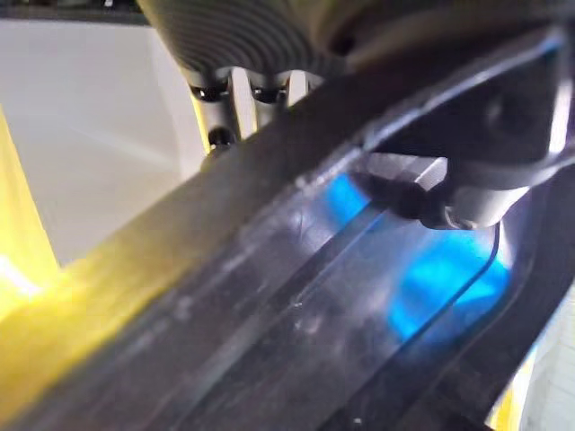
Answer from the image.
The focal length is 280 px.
Judging by eye, the point at (544, 305) is 0.151 m from the camera.
Of the point at (389, 88) and the point at (437, 407), nearest the camera position is the point at (389, 88).
In this photo, of the point at (292, 37) and the point at (411, 270), the more distant one is the point at (411, 270).
The range from the camera to the point at (288, 360) is 0.101 m.
